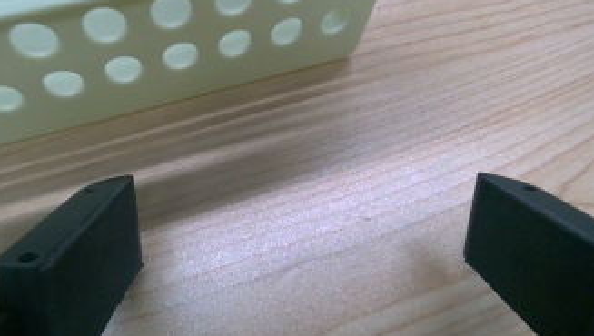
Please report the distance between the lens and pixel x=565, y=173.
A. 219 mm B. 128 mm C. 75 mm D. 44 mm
B
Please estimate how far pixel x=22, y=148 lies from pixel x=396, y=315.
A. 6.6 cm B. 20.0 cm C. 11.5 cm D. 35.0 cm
C
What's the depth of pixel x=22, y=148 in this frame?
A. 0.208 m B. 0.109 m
B
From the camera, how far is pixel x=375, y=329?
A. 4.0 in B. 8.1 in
A
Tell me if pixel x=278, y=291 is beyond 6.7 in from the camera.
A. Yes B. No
B
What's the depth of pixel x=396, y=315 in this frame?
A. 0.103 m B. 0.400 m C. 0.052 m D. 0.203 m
A
